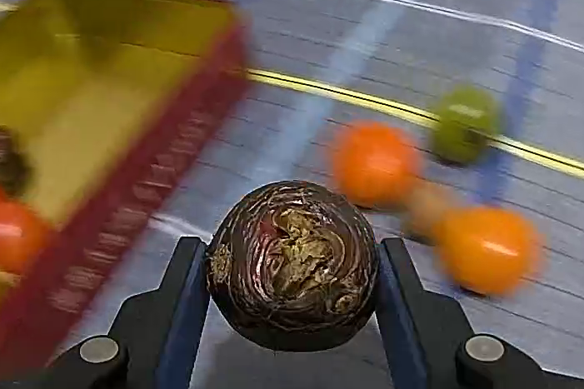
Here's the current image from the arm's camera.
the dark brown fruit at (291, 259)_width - 4 centimeters.
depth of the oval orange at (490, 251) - 17 centimeters.
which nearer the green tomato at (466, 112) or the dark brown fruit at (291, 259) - The dark brown fruit.
